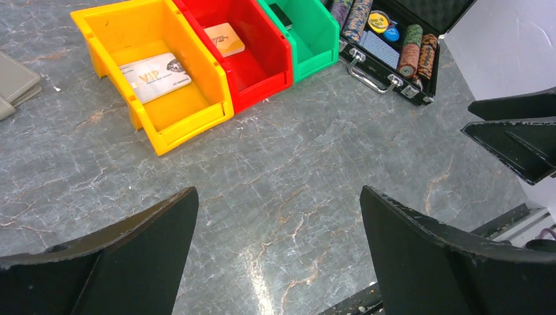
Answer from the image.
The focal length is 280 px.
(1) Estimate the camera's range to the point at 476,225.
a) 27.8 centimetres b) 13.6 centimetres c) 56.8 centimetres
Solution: c
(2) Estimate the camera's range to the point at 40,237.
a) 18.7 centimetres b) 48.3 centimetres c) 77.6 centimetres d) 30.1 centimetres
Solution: d
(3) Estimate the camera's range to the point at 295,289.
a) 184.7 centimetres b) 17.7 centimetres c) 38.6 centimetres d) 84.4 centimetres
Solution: c
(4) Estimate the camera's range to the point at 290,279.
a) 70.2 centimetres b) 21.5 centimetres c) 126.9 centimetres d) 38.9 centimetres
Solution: d
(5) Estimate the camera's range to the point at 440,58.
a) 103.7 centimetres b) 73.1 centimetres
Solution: b
